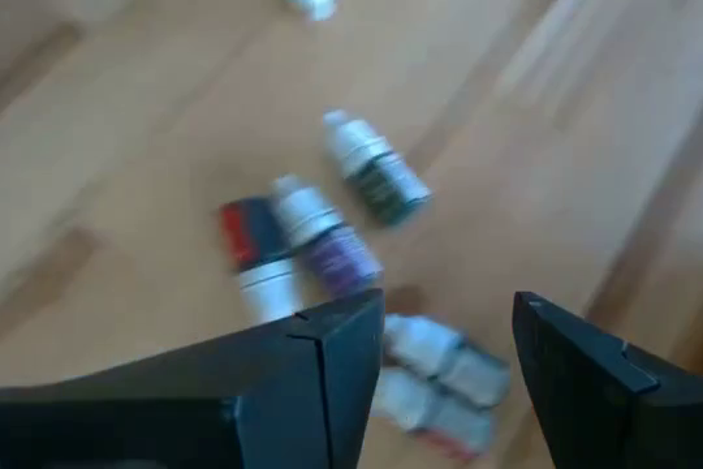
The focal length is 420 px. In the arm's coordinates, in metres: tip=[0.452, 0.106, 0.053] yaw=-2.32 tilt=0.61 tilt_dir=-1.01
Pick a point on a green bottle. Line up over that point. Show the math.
Green bottle: pixel (393, 193)
Going straight down, the gripper lands at: (421, 313)
Gap right in the picture ≈ -0.012 m
Gap up in the picture ≈ 0.042 m
Picture right, in the arm's axes = (cos(yaw), sin(yaw)) = (cos(-2.32), sin(-2.32)) = (-0.681, -0.732)
Picture up, in the arm's axes = (-sin(yaw), cos(yaw)) = (0.732, -0.681)
Move = gap right × picture right + gap up × picture up = -0.012 × (-0.681, -0.732) + 0.042 × (0.732, -0.681) = (0.039, -0.020) m
Goal = tip + move = (0.452, 0.106) + (0.039, -0.020) = (0.491, 0.086) m
Distance to move = √(0.039² + (-0.020)²) = 0.044 m
Already lined up (within 0.02 m)? 0.044 ≥ 0.02, so no
